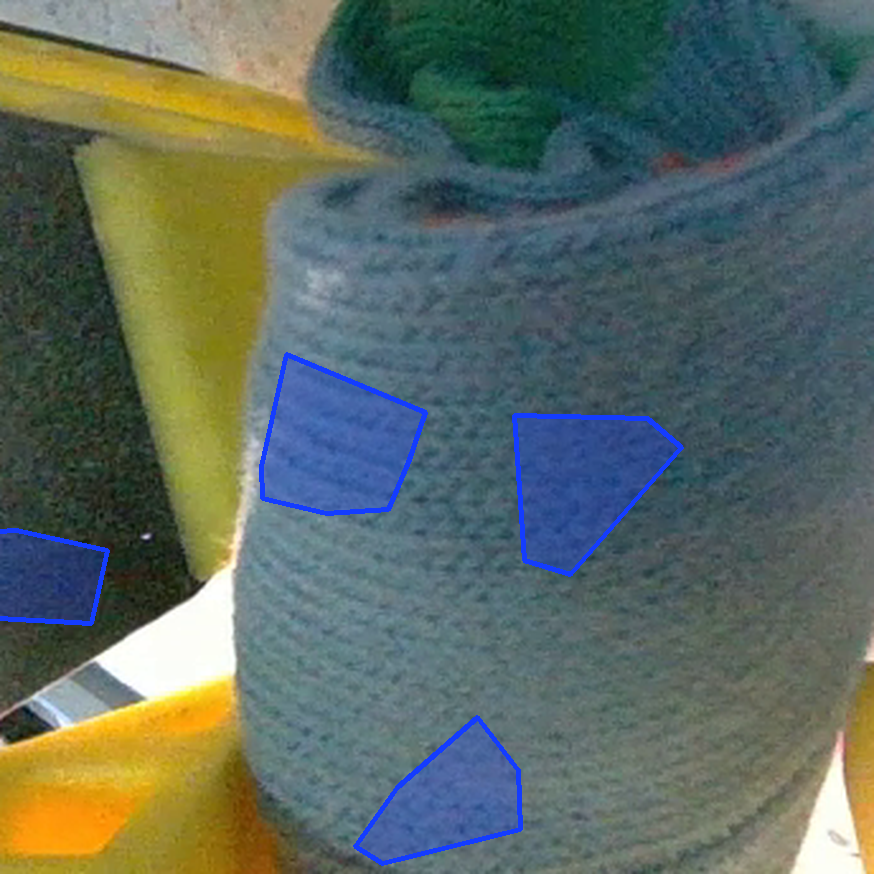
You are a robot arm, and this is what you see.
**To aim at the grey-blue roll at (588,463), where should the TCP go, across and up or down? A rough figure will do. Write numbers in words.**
Zero centimetres right, four centimetres up.

